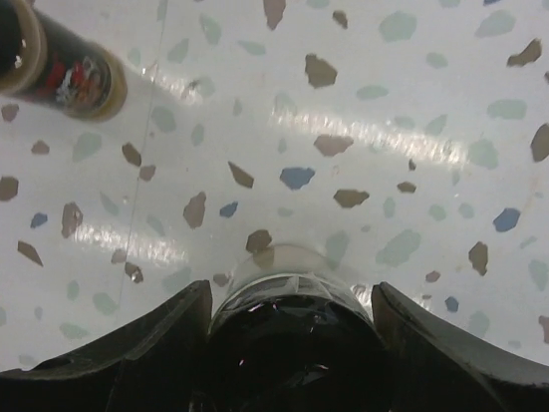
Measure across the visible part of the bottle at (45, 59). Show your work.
True size ≈ 3.3 cm
Opposite edges: (34, 102), (55, 22)
Size in the image = √((55 - 34)² + (102 - 22)²) = 83 px
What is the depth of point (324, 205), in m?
0.22
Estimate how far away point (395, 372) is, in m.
0.12
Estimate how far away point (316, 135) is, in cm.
21.4
